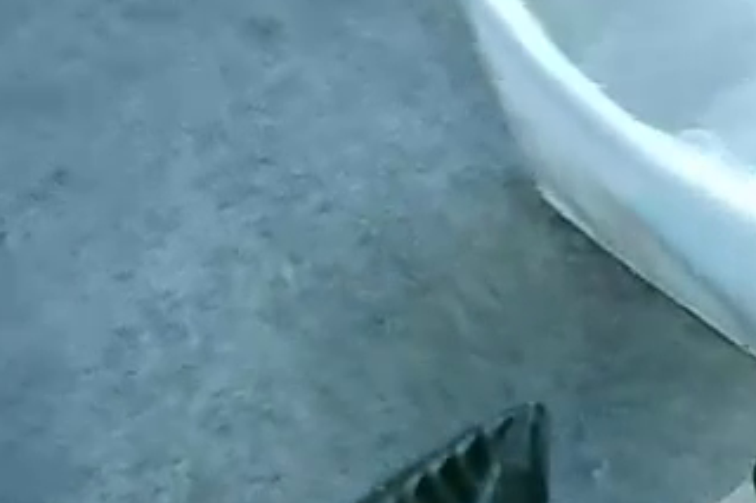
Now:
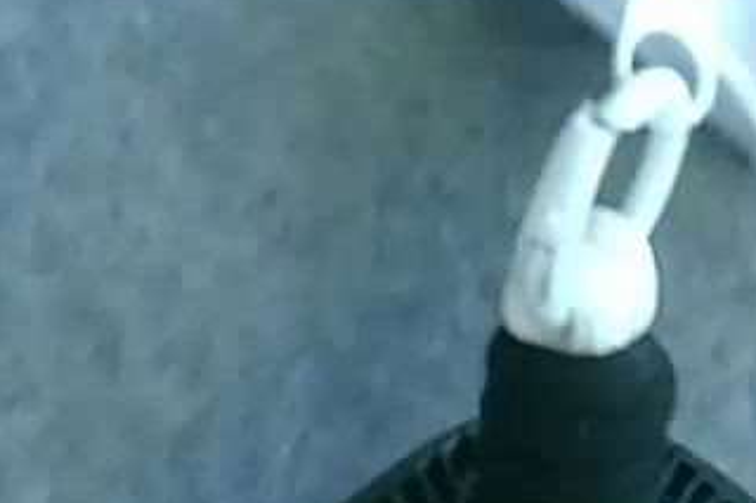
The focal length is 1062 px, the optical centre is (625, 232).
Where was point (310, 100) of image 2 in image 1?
[423, 349]
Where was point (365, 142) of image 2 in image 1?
[467, 389]
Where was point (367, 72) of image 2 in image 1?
[472, 323]
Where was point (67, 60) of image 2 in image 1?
[226, 311]
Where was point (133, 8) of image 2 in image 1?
[282, 264]
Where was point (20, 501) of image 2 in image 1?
out of view
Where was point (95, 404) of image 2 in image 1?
out of view
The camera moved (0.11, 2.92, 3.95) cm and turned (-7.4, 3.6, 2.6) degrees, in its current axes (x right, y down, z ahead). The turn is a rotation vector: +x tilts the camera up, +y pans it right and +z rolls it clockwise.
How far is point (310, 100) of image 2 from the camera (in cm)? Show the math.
Same point in image 1: (423, 349)
Lens distortion: small
With the camera's turn undone = (423, 349) rotated by (7.4, -3.6, -2.6) degrees = (357, 223)
Parallax in y = 223 - 100 = 123 px
Pixels from centre = 223 - 232 = -9 px
Depth = (focal length · move down - pixels from centre · move ahead) / parallax = (1062 · 2.92 - (-9) · 3.95) / 123 = (3101.04 - (-35.55)) / 123 = 3136.59 / 123 = 25.5 cm
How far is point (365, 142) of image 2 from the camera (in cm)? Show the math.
Same point in image 1: (467, 389)
Lens distortion: small
With the camera's turn undone = (467, 389) rotated by (7.4, -3.6, -2.6) degrees = (404, 260)
Parallax in y = 260 - 142 = 118 px
Pixels from centre = 260 - 232 = 28 px
Depth = (focal length · move down - pixels from centre · move ahead) / parallax = (1062 · 2.92 - 28 · 3.95) / 118 = (3101.04 - 110.6) / 118 = 2990.44 / 118 = 25.3 cm
